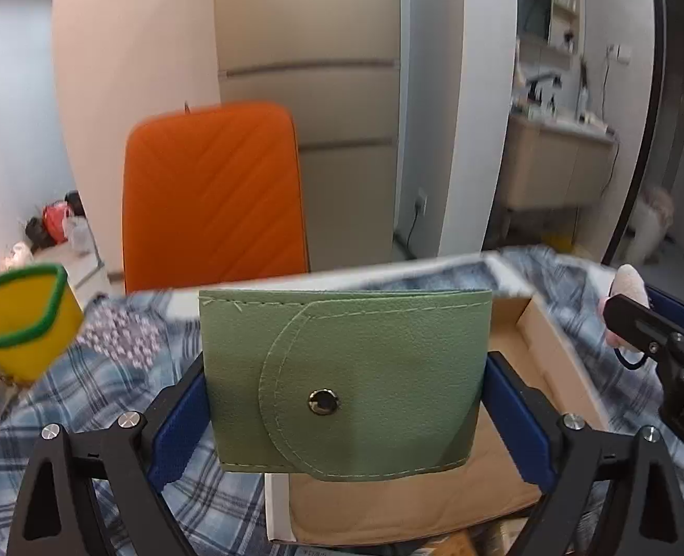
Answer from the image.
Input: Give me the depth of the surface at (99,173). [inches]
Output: 45.2 in
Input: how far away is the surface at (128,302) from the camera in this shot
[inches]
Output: 12.4 in
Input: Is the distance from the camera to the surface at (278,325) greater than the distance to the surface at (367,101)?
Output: no
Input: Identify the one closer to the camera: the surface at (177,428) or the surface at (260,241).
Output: the surface at (177,428)
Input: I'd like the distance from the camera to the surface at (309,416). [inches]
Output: 3.7 in
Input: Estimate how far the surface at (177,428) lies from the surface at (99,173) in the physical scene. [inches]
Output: 64.7 in
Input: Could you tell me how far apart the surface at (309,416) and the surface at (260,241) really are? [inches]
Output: 17.6 in
